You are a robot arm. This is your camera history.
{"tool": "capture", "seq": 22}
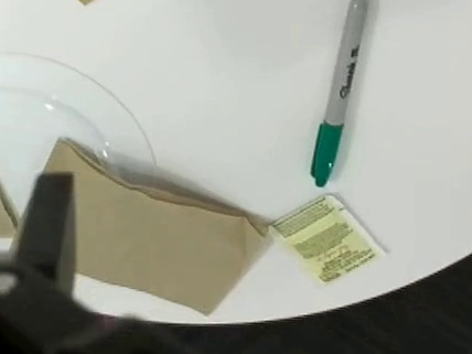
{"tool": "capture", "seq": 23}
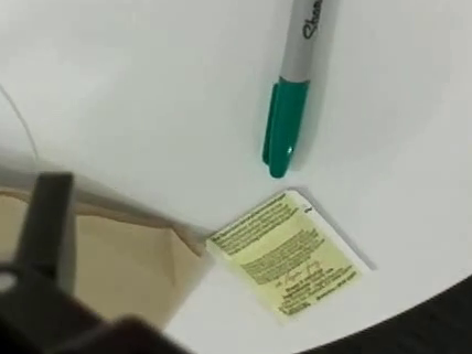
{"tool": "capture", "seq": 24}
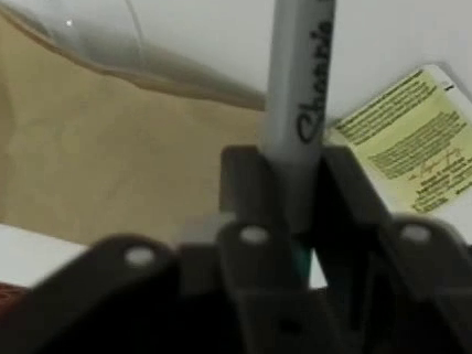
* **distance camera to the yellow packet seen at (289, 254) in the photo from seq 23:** 40.4 centimetres
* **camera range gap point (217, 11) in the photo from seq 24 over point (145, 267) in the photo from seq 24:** 21.0 centimetres
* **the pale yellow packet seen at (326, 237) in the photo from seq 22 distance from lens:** 57.7 centimetres
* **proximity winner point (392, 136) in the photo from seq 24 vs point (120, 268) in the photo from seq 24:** point (120, 268) in the photo from seq 24
